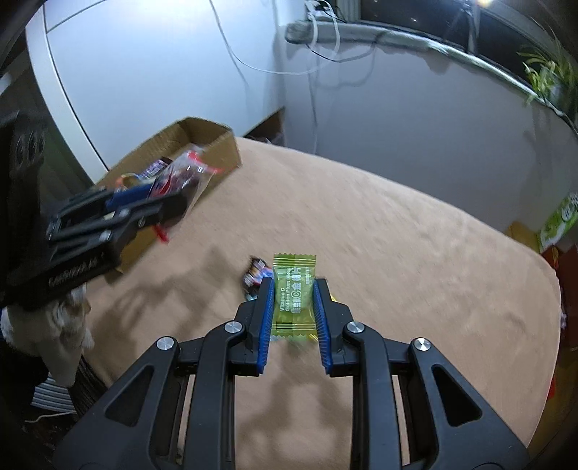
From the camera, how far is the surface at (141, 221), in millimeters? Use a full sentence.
The surface at (141, 221) lies at roughly 116 mm from the camera.
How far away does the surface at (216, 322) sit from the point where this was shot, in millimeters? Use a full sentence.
The surface at (216, 322) appears at a camera distance of 199 mm.
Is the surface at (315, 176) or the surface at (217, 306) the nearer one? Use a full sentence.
Of the surface at (315, 176) and the surface at (217, 306), the lower depth value goes to the surface at (217, 306).
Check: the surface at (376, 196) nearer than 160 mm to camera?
no
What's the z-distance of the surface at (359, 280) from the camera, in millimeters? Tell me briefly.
The depth of the surface at (359, 280) is 215 mm.
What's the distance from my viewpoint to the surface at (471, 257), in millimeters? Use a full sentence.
Looking through the camera, the surface at (471, 257) is about 209 mm away.
